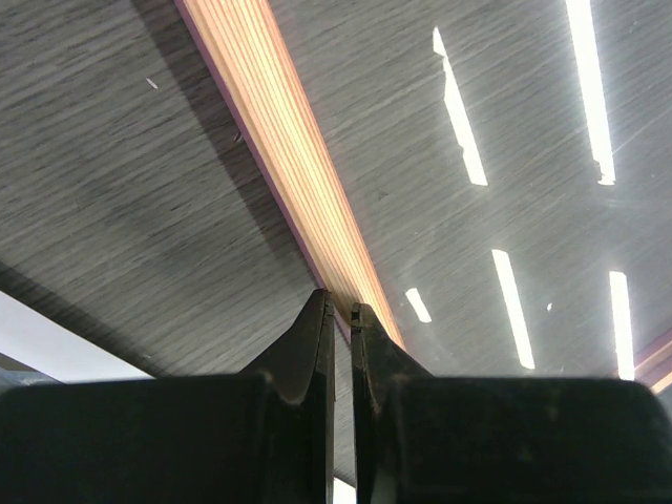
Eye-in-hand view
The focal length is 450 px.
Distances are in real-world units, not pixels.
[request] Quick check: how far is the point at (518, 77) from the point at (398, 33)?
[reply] 5.2 cm
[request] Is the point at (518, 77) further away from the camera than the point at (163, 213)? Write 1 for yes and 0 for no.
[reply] 1
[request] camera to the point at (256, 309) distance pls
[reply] 16.1 cm
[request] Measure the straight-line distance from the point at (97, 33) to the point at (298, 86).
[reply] 5.0 cm
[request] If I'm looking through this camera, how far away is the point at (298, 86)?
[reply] 12.7 cm
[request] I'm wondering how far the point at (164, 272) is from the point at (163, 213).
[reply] 2.0 cm
